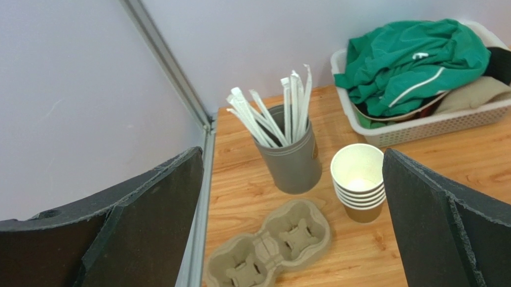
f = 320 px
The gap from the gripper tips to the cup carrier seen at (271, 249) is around 418 millimetres.
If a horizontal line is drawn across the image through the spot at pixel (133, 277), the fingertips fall above it.
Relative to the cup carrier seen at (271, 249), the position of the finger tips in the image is higher.
